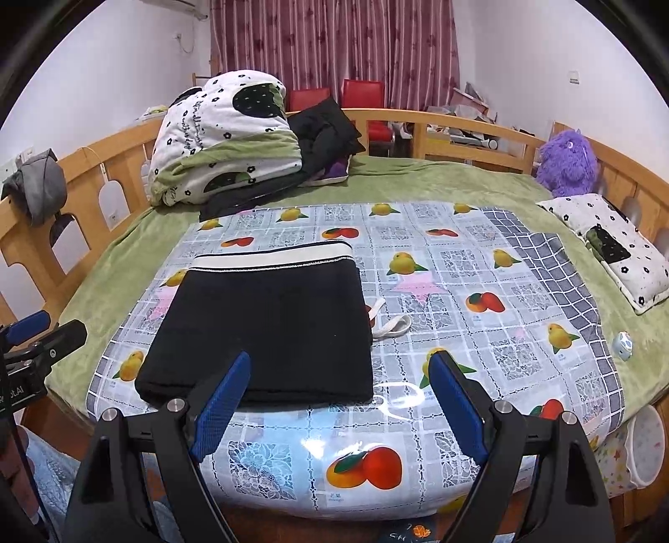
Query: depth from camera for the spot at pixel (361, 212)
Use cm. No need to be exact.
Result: 67 cm.
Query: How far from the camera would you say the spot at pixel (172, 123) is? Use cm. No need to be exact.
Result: 65 cm.
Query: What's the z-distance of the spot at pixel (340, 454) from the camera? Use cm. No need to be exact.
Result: 25 cm.
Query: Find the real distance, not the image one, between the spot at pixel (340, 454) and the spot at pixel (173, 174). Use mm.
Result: 929 mm.
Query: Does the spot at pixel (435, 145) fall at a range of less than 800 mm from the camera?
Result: No.
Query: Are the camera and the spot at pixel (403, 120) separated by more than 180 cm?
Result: No.
